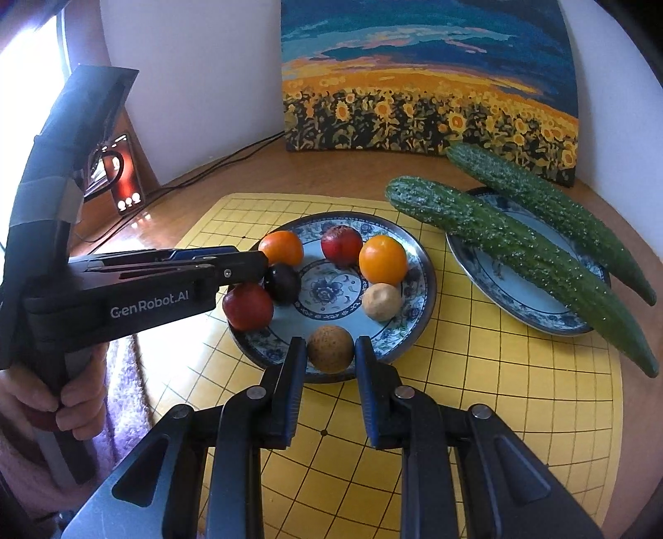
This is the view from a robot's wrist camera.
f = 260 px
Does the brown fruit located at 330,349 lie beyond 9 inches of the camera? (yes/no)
No

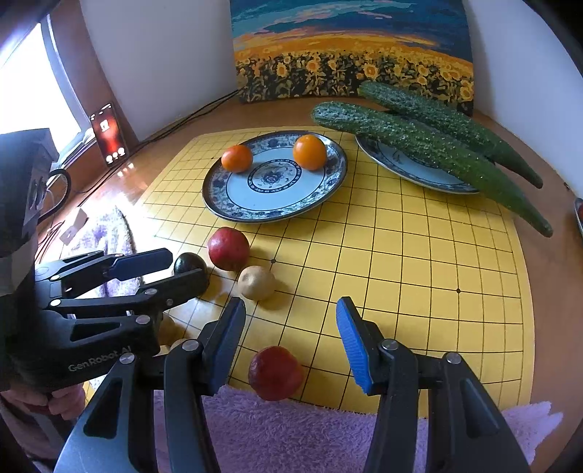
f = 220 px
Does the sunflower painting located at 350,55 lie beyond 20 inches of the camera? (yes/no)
No

